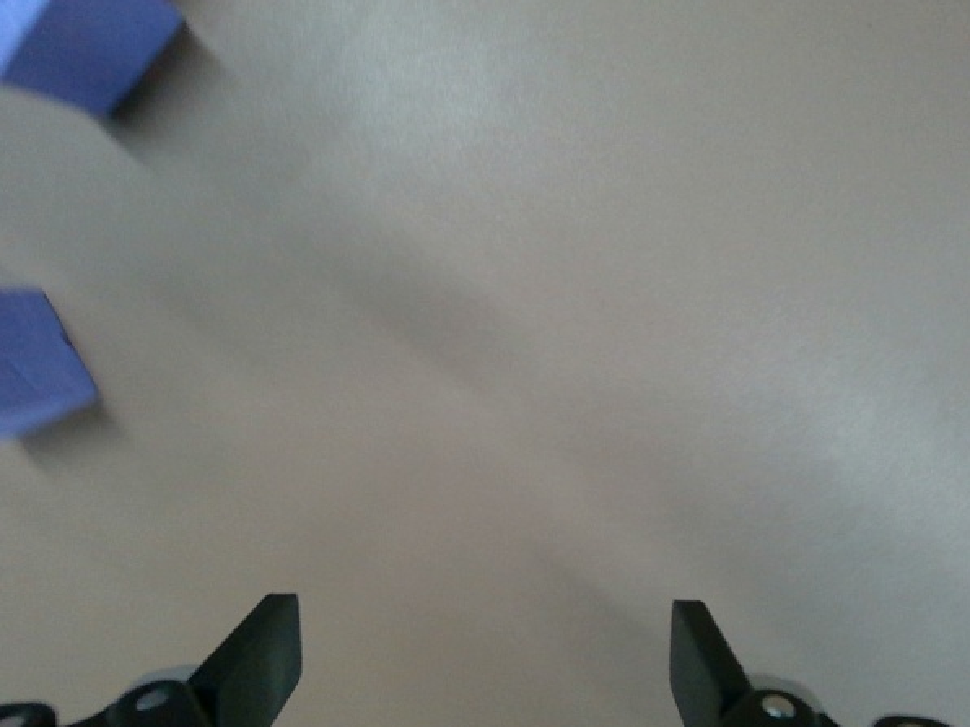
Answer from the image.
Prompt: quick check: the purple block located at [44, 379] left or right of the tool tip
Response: left

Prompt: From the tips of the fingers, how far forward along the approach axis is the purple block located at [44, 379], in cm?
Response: about 14.2 centimetres

